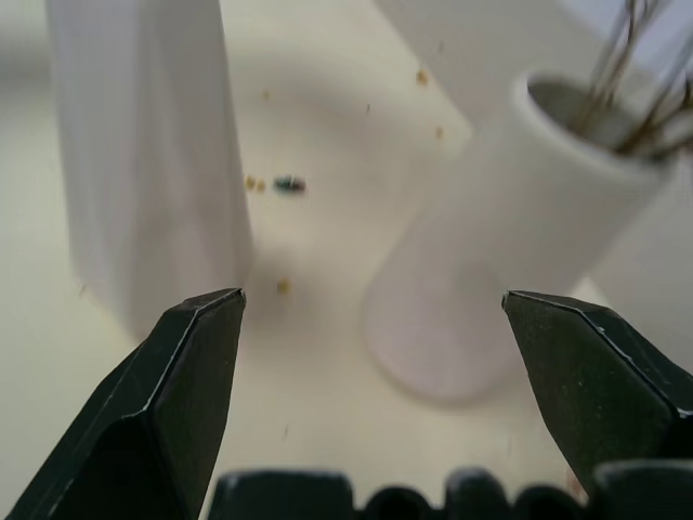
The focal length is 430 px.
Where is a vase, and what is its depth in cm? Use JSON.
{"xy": [535, 200], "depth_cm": 15.1}
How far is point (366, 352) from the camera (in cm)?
23.6
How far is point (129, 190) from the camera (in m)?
0.147
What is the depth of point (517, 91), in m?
0.153
